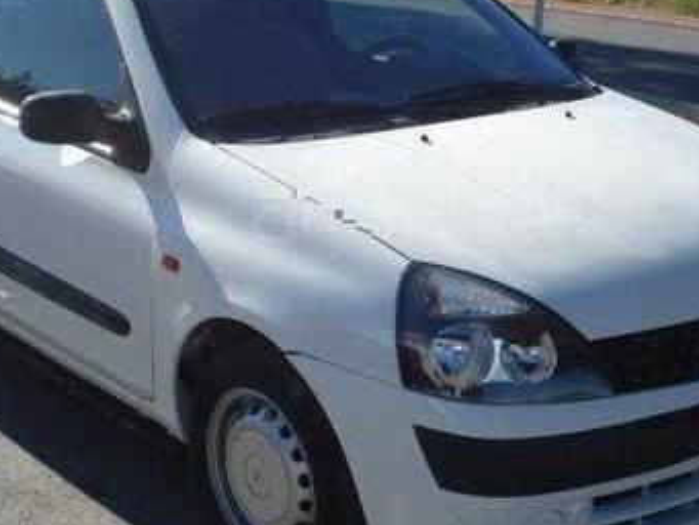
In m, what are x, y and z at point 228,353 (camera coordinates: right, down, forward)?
(-0.30, 0.23, 3.38)

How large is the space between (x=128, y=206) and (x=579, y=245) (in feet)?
4.12

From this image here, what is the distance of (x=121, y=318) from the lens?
3.71 meters

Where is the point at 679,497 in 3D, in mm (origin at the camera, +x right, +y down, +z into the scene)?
(757, 538, 3092)

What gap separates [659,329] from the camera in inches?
117

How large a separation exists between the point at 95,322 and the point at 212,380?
1.78 ft

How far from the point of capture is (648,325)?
297 cm

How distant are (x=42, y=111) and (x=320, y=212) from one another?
2.93 feet

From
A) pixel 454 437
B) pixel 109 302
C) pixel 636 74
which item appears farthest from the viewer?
pixel 636 74

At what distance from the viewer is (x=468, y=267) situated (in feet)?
9.74

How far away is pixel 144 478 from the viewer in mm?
4141

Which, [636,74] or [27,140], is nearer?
[27,140]

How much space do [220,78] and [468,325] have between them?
1.20 m

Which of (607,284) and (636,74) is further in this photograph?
(636,74)

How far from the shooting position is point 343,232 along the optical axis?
311cm

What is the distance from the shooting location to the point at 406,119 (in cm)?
376

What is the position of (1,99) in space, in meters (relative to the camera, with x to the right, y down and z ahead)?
(-1.11, -0.52, 4.27)

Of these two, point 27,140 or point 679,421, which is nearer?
point 679,421

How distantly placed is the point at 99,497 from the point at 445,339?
1.54 metres

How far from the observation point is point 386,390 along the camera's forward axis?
294 centimetres

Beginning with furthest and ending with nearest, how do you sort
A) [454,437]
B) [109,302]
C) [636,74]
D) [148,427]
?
1. [636,74]
2. [148,427]
3. [109,302]
4. [454,437]

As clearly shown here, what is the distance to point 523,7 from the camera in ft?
80.6

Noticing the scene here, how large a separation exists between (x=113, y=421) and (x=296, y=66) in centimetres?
144
